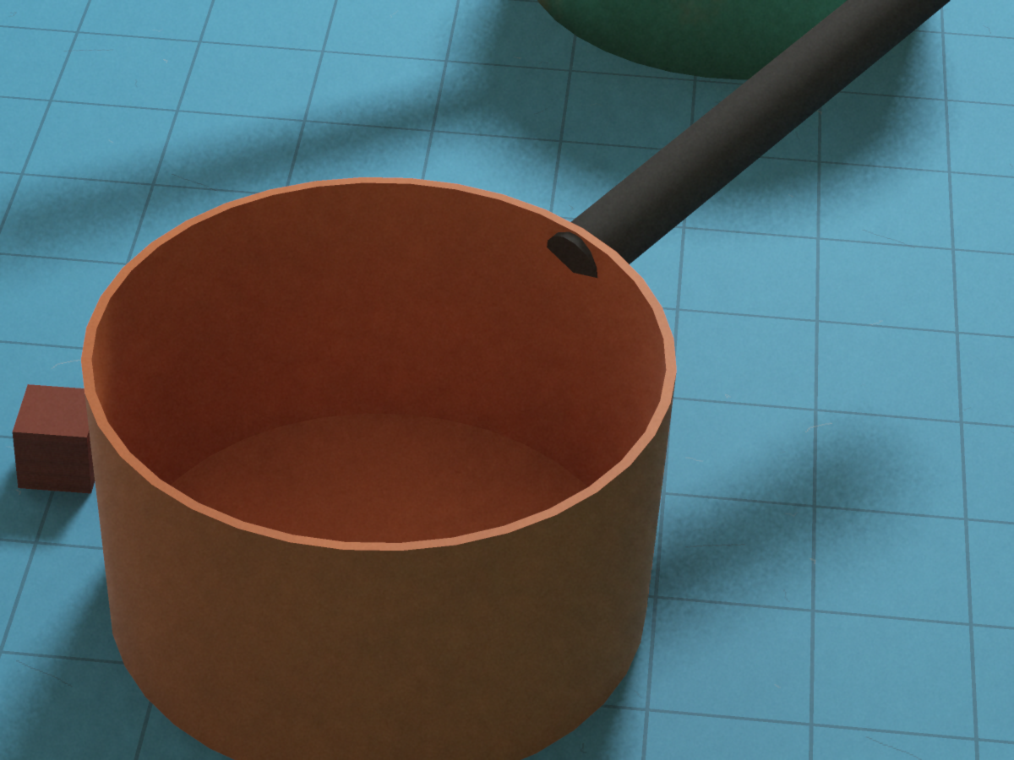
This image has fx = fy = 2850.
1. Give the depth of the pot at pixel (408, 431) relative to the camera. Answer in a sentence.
It's 0.927 meters away.
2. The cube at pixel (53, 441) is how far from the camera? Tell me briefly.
Roughly 0.892 meters from the viewpoint.
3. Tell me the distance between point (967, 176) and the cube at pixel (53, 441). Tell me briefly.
About 0.366 meters apart.
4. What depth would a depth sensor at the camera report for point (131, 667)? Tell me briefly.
Looks like 0.840 meters.
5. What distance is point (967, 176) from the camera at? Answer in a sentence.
It's 1.057 meters away.
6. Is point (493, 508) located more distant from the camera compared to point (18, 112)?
No.
